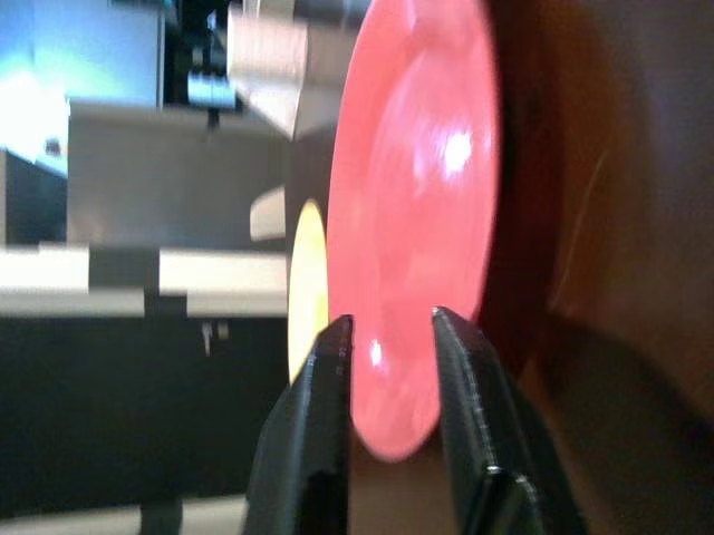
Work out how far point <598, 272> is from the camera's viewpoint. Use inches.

Looks like 4.2 in.

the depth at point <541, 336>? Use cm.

Looks like 12.1 cm.

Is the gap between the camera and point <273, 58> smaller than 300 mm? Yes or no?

No.

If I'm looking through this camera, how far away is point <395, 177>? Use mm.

The camera is 233 mm from point <395, 177>.

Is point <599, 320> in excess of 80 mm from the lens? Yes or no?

Yes.

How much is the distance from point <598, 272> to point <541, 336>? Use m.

I'd say 0.024 m.

